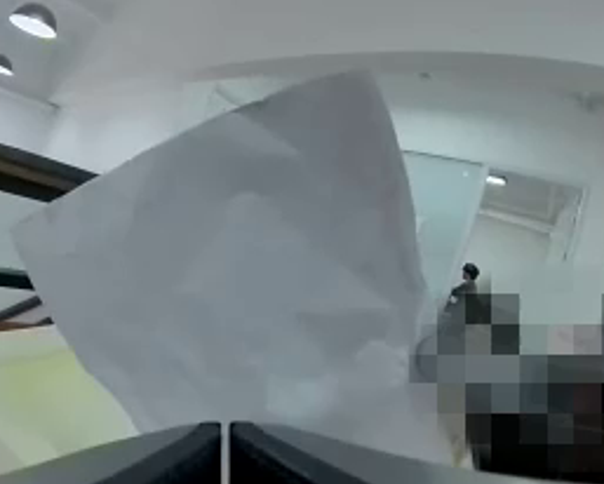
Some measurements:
farther from camera (the surface at <125, 471> vs the surface at <302, 48>): The surface at <302, 48>
which farther the surface at <309, 17> or the surface at <186, 88>: The surface at <186, 88>
estimated depth of the surface at <428, 146>: 3.72 m
the surface at <428, 146> / the surface at <43, 424> distance: 3.97 m
measured depth of the surface at <43, 424>: 0.30 m
the surface at <233, 62> range from camera: 2.70 m
